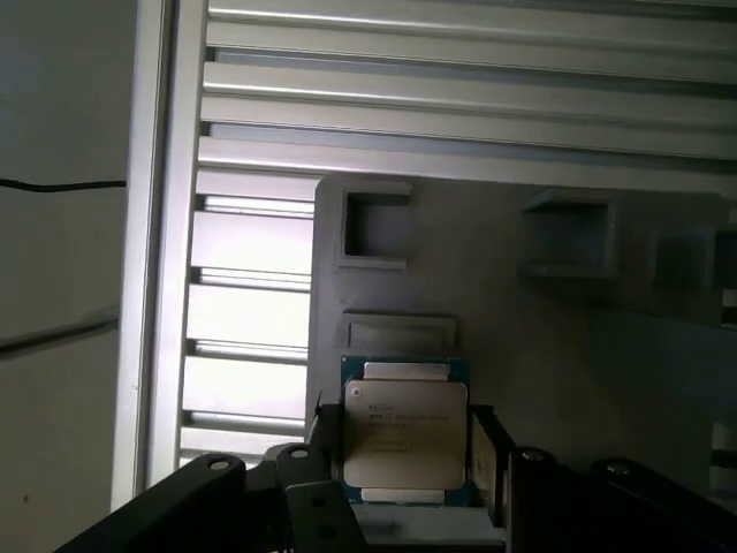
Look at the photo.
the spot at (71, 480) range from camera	1134 mm
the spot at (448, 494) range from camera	157 mm
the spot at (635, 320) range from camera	192 mm
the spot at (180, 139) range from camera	244 mm
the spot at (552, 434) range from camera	242 mm
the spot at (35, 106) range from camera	1086 mm
